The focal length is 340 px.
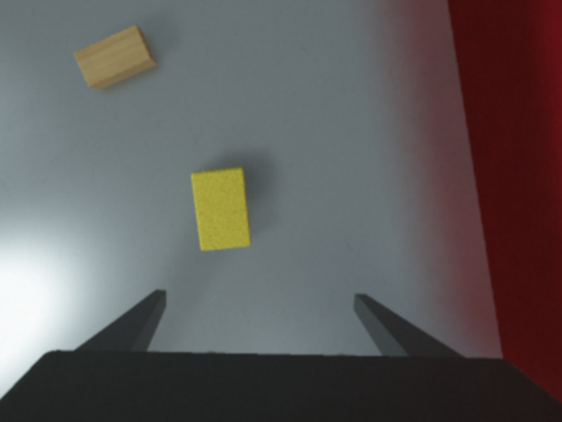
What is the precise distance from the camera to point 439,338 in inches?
19.65

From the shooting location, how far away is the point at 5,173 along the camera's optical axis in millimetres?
392

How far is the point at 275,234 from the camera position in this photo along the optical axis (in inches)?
17.56

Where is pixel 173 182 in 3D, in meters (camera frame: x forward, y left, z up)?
(0.418, 0.138, 0.037)

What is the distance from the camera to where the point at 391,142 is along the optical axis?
0.441 metres

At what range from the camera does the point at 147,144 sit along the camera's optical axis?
1.333 ft

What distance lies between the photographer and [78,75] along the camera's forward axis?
1.254ft

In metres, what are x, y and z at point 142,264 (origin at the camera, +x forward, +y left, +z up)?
(0.433, 0.186, -0.072)

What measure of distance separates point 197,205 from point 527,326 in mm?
740

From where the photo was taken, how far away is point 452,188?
18.15 inches

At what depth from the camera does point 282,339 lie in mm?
475

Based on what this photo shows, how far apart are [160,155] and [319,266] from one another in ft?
0.823
